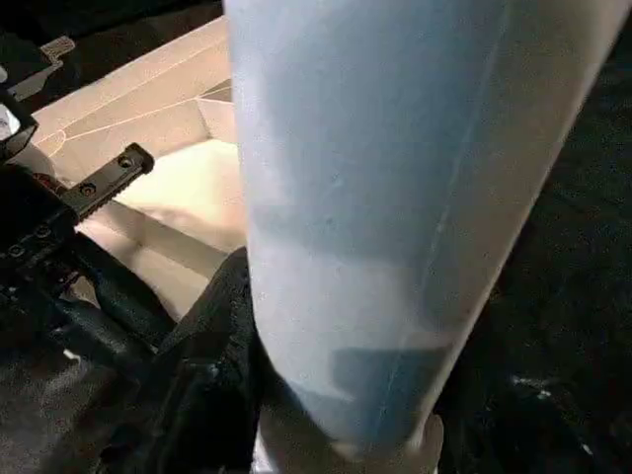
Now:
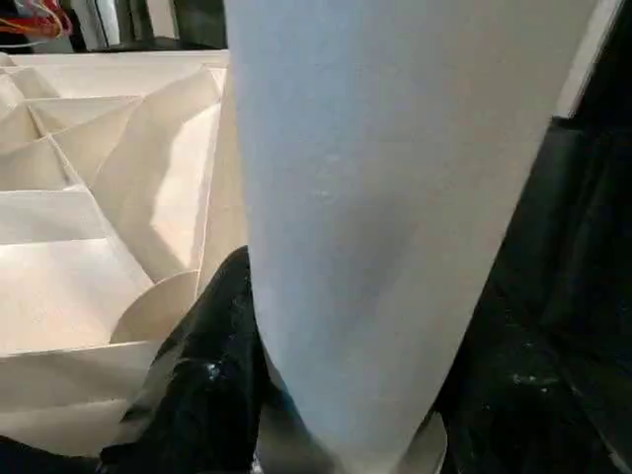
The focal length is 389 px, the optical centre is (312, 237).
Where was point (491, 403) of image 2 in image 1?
on the gripper
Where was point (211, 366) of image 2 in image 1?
on the gripper
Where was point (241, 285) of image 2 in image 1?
on the gripper
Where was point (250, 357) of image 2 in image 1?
on the gripper
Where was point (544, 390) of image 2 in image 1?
on the gripper
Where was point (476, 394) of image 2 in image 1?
on the gripper
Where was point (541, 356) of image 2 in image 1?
on the gripper
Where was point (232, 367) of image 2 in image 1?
on the gripper
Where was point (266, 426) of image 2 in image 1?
on the gripper
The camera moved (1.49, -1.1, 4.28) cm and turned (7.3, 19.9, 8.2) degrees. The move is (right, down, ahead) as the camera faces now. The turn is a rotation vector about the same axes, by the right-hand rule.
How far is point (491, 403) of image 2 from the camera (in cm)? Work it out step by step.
Same point in image 1: it moves with the camera, so can't triangulate
Depth ≈ 6.3 cm
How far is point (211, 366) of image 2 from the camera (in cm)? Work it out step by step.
Same point in image 1: it moves with the camera, so can't triangulate
Depth ≈ 6.2 cm
